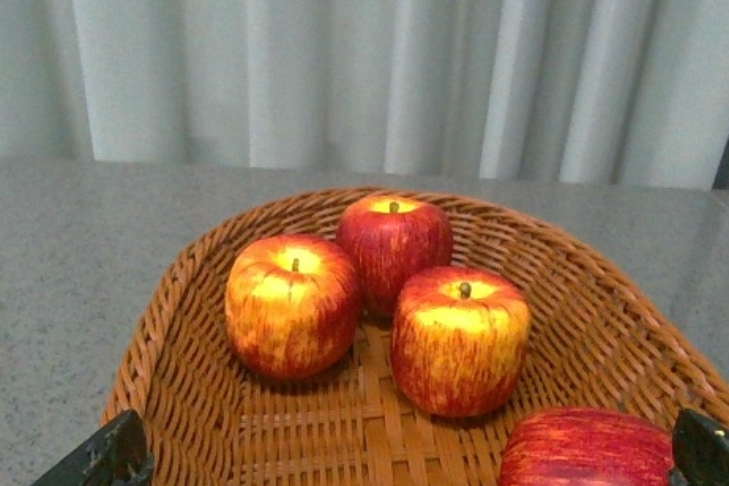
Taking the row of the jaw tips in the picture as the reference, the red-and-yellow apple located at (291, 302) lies above it.
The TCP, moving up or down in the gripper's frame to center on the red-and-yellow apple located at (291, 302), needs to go 3.2 inches down.
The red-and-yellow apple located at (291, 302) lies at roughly 11.5 inches from the camera.
